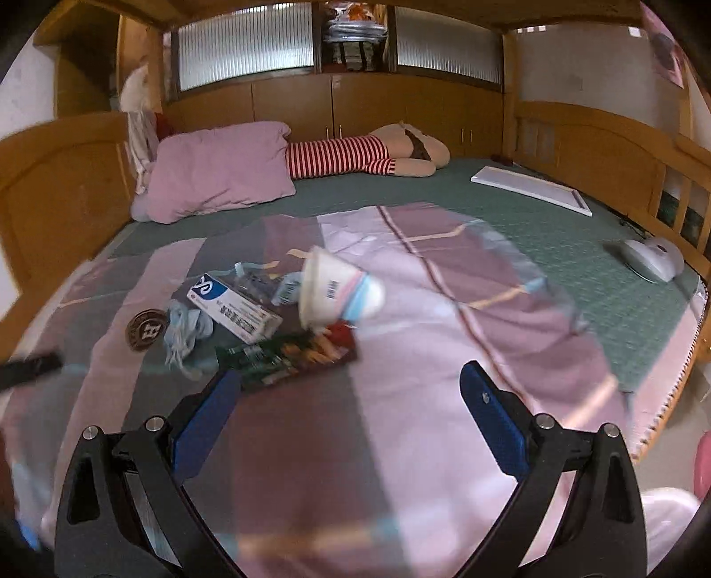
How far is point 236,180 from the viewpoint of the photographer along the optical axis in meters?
0.727

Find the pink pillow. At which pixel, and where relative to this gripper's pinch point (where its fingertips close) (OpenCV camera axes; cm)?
(218,171), offset (-42.3, -40.4, 60.1)

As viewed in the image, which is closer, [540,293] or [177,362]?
[177,362]

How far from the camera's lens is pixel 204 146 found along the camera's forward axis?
0.767 meters

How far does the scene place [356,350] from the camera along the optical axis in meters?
0.290

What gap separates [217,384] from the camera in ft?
0.300

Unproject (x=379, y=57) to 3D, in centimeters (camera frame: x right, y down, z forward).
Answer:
(14.8, -128.5, 111.2)

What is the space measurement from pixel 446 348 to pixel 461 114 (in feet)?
4.953

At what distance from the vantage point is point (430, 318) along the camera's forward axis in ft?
1.057

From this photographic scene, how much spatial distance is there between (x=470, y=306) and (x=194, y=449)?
33.8 cm

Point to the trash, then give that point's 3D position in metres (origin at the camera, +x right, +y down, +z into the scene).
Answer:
(255, 322), at (-0.102, 0.035, 0.274)

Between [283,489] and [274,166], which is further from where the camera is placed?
[274,166]

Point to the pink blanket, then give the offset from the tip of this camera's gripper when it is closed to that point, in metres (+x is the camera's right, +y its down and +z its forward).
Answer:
[400, 337], offset (0.052, 0.019, 0.173)

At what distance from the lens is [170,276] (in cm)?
43.3

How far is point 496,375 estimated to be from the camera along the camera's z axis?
24.5cm

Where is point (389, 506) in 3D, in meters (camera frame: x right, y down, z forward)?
(0.027, 0.162, 0.155)

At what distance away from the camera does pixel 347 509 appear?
0.155 metres

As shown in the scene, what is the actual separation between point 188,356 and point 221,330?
5.6 cm

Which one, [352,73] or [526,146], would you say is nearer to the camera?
[352,73]

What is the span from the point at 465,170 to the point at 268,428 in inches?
47.43
